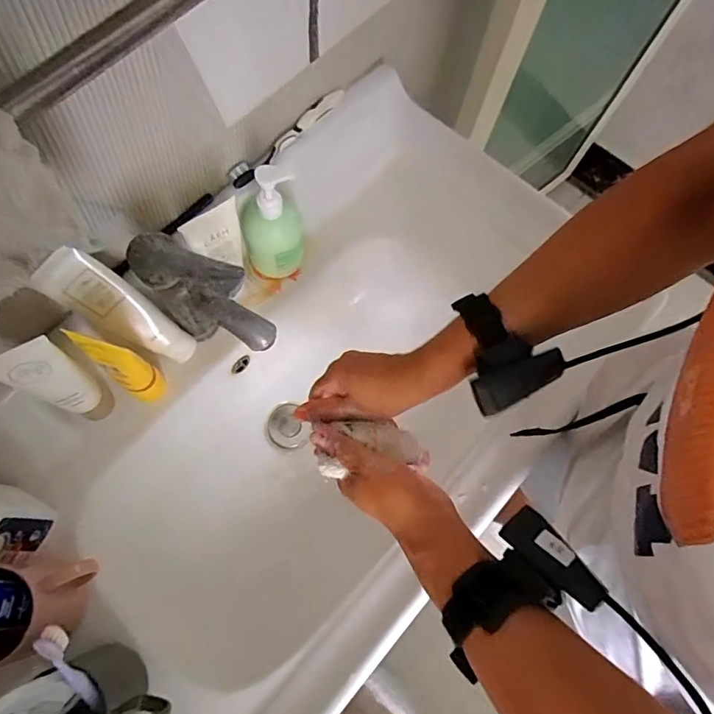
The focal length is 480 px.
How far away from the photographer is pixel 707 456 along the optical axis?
19.7 centimetres

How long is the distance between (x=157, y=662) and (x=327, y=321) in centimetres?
43.8

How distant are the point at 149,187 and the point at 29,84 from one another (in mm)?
234

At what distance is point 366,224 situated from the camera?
0.62 metres

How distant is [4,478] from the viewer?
47.2cm

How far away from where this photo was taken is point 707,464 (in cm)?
19.6

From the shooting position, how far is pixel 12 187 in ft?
0.85

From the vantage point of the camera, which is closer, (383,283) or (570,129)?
(383,283)

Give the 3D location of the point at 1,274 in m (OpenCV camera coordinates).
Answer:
(-0.220, -0.051, 0.289)

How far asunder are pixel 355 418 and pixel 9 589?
31.8cm

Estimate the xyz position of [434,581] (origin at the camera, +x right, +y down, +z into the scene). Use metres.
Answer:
(0.052, 0.150, 0.319)

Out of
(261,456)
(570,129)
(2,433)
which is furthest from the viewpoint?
(570,129)

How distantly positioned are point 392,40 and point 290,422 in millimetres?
515

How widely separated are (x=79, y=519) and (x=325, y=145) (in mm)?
524

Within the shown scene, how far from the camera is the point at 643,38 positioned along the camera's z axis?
1.07 meters

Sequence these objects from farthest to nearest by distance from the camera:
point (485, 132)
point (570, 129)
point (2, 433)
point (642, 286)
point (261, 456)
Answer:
1. point (570, 129)
2. point (485, 132)
3. point (261, 456)
4. point (2, 433)
5. point (642, 286)

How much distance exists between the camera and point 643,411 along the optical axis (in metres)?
0.33

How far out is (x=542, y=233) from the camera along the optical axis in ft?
2.10

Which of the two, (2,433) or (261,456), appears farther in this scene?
(261,456)

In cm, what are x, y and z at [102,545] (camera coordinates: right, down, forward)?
(-27.5, 20.4, 50.2)

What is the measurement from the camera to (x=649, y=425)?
30.6 centimetres

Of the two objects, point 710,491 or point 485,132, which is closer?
point 710,491

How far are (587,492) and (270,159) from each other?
482 mm
